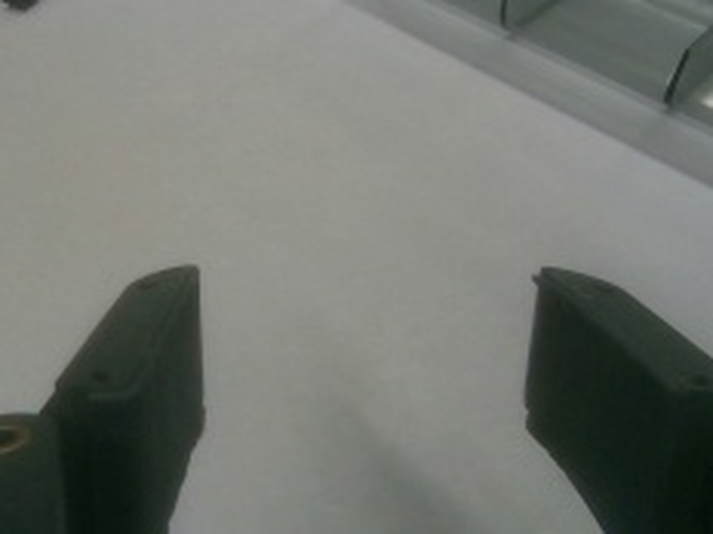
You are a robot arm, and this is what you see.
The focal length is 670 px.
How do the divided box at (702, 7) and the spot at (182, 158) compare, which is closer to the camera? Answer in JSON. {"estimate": "spot at (182, 158)"}
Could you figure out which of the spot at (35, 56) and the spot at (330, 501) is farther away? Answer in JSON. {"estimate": "spot at (35, 56)"}
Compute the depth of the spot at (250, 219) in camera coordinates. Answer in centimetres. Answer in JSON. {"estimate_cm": 18.9}
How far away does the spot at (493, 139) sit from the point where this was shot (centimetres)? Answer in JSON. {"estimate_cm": 20.7}
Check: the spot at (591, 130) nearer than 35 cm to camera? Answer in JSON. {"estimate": true}
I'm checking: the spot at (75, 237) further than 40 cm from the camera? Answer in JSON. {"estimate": false}
